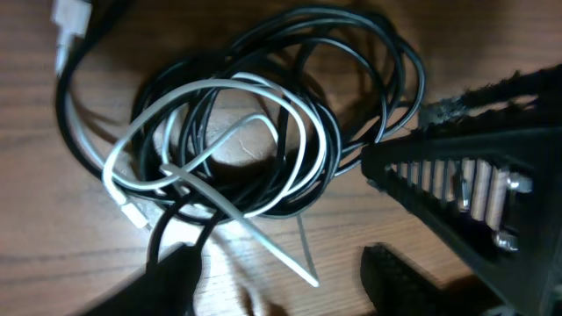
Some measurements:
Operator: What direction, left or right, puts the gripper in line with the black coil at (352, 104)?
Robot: right
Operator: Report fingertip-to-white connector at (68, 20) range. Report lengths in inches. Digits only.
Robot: 5.1
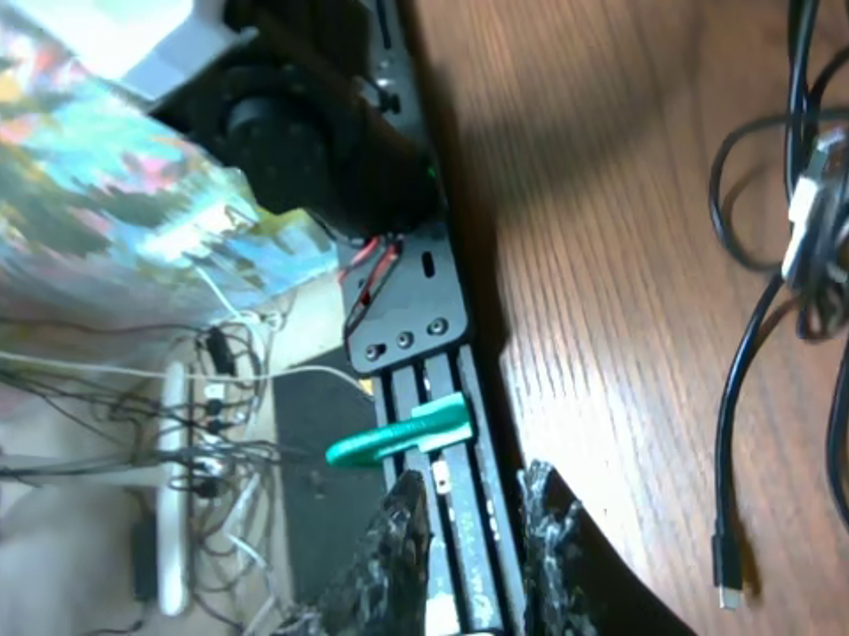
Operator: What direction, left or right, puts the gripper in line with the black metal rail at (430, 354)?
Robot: left
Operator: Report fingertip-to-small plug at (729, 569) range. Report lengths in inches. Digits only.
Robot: 6.8
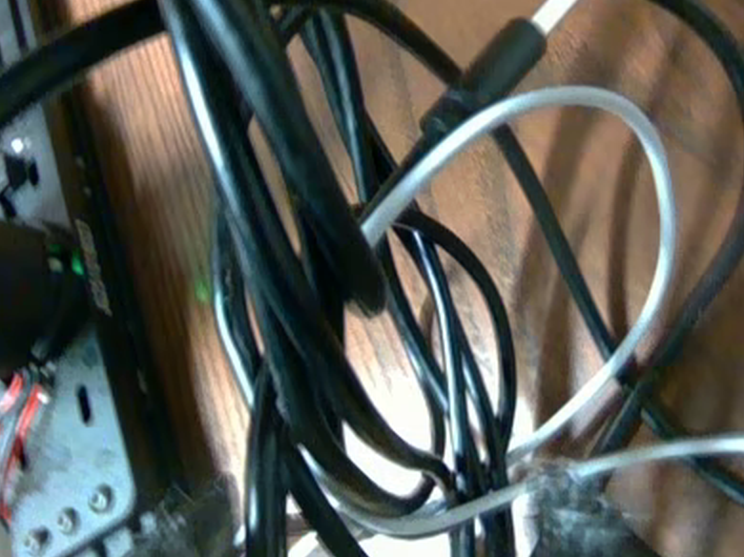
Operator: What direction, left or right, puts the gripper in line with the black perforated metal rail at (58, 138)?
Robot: left
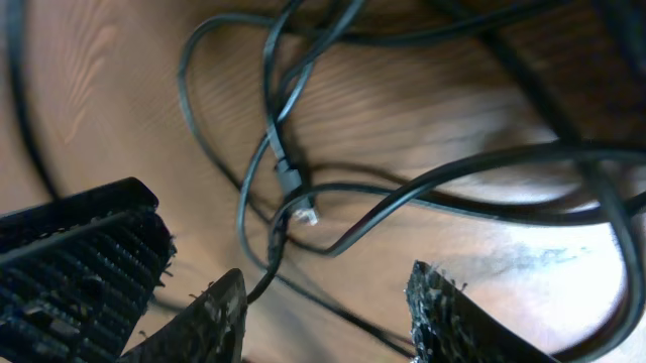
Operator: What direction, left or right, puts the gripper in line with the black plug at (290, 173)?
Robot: left
